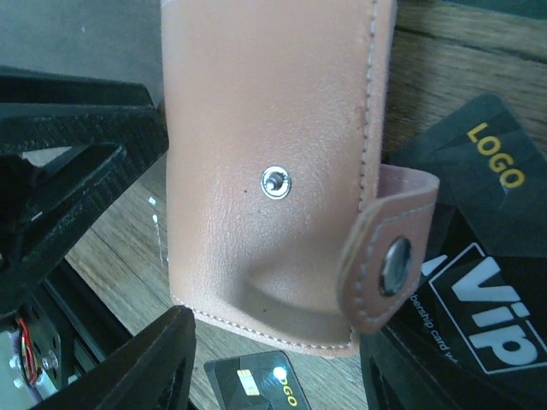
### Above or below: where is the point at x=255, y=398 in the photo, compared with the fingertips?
In the photo, the point at x=255, y=398 is below the fingertips.

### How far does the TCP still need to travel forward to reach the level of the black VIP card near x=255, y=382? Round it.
Close to 2 cm.

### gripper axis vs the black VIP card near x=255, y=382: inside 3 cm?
No

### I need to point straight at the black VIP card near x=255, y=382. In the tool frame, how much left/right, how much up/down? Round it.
Shift 1 cm left and 5 cm down.

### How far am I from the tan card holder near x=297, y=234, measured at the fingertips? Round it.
My estimate: 3 cm.

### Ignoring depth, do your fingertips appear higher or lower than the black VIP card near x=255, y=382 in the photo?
In the photo, the fingertips appear higher than the black VIP card near x=255, y=382.

